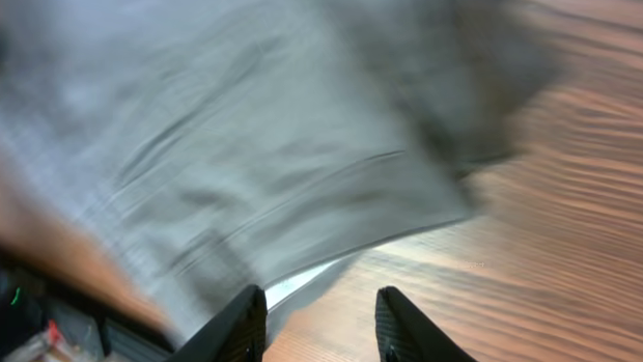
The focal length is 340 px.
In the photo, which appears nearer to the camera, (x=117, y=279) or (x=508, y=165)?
(x=508, y=165)

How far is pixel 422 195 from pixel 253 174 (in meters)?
0.09

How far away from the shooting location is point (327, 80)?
156 mm

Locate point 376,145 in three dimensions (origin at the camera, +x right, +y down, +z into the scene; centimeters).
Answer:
(2.6, -1.7, 15.9)

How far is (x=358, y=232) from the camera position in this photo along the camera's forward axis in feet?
0.57

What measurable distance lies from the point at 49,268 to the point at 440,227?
0.42m

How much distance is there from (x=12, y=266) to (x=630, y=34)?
534mm

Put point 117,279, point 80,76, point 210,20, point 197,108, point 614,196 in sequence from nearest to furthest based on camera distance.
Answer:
point 614,196
point 210,20
point 197,108
point 80,76
point 117,279

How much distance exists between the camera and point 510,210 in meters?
0.16

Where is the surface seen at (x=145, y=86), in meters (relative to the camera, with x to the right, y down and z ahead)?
(-0.109, -0.058, 0.206)

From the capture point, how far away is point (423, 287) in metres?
0.20

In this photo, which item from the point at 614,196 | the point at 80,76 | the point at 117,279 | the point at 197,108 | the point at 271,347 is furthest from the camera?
the point at 117,279

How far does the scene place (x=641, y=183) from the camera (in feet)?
0.46

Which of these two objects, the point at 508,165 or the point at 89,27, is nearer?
the point at 508,165

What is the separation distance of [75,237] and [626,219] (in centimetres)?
41.7

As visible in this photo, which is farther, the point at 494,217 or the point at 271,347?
the point at 271,347

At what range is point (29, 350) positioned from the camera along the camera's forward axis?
0.36 metres

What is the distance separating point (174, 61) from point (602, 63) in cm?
20.1

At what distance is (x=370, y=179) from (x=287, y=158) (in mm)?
44

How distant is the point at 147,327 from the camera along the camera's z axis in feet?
1.12

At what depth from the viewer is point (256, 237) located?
198 mm

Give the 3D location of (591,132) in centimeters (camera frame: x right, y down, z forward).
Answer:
(11.1, -2.0, 13.8)

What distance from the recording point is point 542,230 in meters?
0.16
